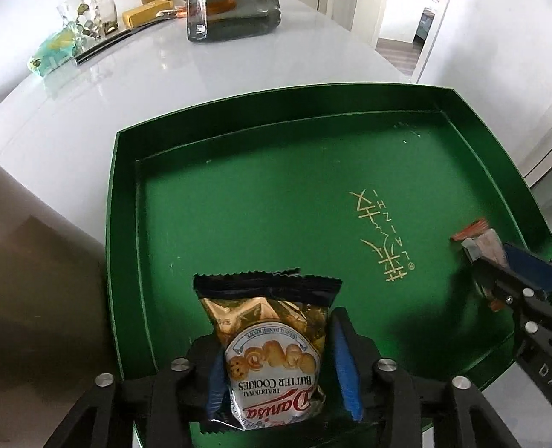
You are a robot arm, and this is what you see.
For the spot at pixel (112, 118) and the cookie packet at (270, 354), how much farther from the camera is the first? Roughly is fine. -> 13 cm
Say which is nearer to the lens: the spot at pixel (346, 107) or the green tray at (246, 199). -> the green tray at (246, 199)
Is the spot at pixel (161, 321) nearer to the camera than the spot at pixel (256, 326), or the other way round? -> the spot at pixel (256, 326)
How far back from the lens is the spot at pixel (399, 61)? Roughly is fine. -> 181 cm
